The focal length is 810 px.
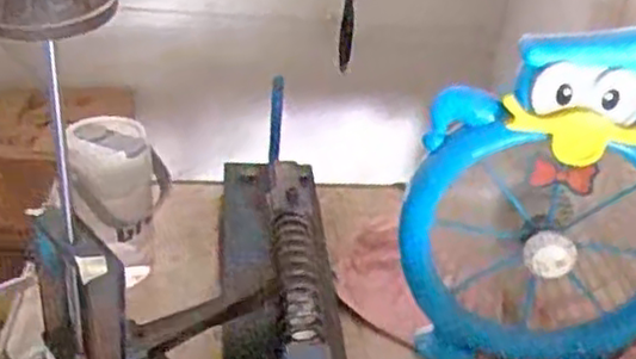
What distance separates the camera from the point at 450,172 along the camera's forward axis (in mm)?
656

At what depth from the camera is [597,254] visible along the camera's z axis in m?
0.69

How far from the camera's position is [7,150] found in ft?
3.87

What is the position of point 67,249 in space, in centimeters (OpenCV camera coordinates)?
(-12.6, 3.5, 40.2)

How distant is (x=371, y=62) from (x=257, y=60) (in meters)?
0.18

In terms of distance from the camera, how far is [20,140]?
3.857 feet

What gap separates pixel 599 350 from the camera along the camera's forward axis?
0.71 meters

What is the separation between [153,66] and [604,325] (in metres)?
0.80

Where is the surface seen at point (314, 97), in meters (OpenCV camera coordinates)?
(-0.006, -0.134, 1.323)

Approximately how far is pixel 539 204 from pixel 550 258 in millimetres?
46

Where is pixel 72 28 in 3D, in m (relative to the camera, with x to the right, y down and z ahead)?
(-0.099, -0.061, 0.321)

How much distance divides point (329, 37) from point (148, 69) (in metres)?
0.30

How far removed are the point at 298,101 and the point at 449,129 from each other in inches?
27.88

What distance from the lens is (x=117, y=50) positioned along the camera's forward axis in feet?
4.06

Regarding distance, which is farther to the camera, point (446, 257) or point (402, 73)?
point (402, 73)

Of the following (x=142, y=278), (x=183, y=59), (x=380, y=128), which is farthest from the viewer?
(x=380, y=128)

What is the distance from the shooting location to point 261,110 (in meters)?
1.30

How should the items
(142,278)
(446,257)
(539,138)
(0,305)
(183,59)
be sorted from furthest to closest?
(183,59), (0,305), (142,278), (446,257), (539,138)

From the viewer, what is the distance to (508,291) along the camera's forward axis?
2.366ft

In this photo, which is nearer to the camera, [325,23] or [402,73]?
[325,23]

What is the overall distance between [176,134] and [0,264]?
374mm

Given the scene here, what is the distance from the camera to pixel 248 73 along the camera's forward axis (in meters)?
1.25

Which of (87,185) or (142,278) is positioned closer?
(87,185)
